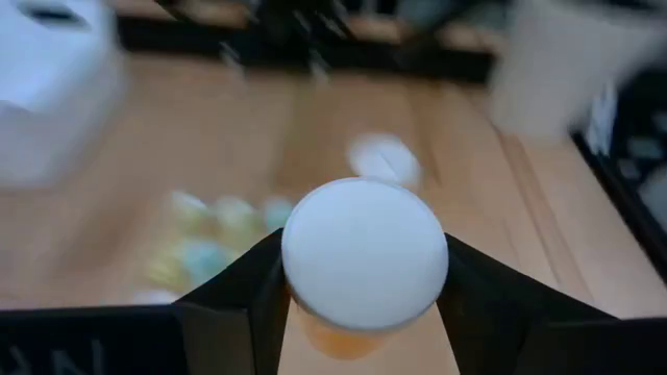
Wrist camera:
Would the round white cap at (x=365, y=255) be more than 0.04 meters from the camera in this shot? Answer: yes
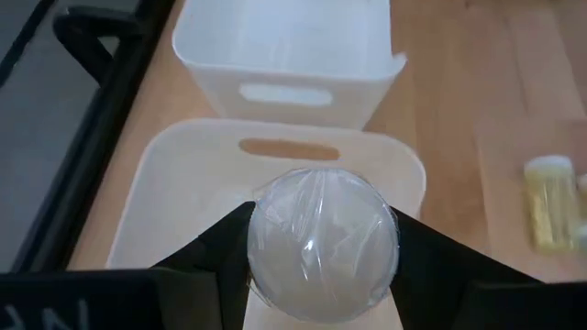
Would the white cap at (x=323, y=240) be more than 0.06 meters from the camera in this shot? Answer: yes
